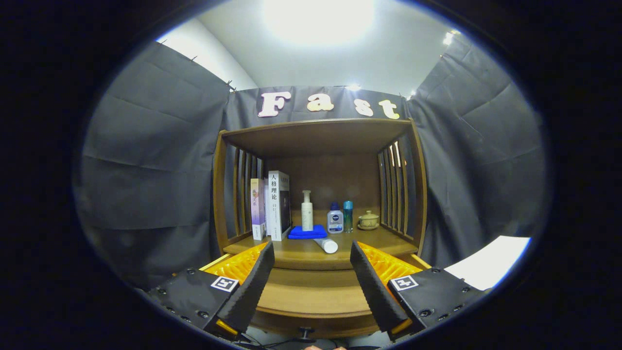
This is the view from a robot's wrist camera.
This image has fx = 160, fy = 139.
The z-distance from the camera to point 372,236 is 19.8 inches.
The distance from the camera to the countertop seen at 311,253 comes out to 15.3 inches.
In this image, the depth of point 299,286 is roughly 14.0 inches.
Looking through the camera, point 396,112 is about 49.3 inches away.
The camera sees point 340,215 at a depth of 22.7 inches.
